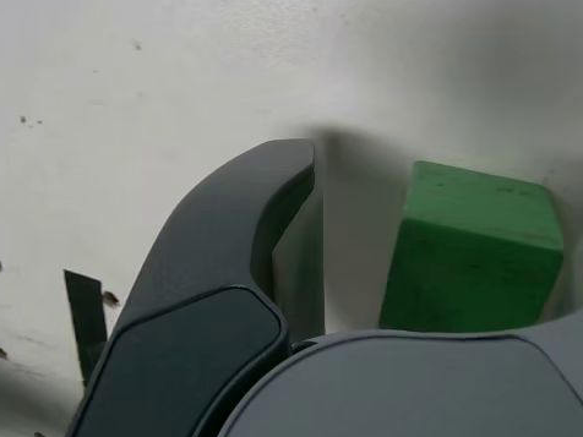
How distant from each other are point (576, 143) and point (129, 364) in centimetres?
13.0

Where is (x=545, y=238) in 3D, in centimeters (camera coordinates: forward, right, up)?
(11.1, 6.0, -0.5)

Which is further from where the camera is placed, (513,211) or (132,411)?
(513,211)

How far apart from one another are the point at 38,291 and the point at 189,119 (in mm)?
139

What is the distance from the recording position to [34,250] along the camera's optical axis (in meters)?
0.228

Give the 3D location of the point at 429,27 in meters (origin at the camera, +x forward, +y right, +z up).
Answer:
(0.130, 0.038, 0.053)

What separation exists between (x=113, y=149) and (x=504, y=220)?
142 mm

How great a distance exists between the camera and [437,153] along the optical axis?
0.480 feet

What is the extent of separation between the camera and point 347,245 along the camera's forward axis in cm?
17.4

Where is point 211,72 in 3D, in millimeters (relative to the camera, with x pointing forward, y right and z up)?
(156, -26, 48)

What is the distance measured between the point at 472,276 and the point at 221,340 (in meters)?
0.070

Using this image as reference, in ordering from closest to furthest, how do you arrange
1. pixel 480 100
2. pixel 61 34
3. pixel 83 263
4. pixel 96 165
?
pixel 480 100
pixel 61 34
pixel 96 165
pixel 83 263

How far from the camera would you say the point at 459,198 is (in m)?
0.124

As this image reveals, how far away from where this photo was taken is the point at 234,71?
15.4cm

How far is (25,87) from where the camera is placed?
0.599ft

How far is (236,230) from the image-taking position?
8.9 centimetres

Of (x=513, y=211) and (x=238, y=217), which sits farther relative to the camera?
(x=513, y=211)

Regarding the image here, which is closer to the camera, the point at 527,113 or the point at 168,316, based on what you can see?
the point at 168,316

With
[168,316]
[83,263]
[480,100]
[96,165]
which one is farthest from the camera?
[83,263]

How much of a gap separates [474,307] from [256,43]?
9.9cm

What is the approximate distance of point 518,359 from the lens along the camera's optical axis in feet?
0.197

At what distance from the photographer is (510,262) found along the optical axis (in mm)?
111

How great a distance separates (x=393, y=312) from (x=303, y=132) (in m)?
0.066
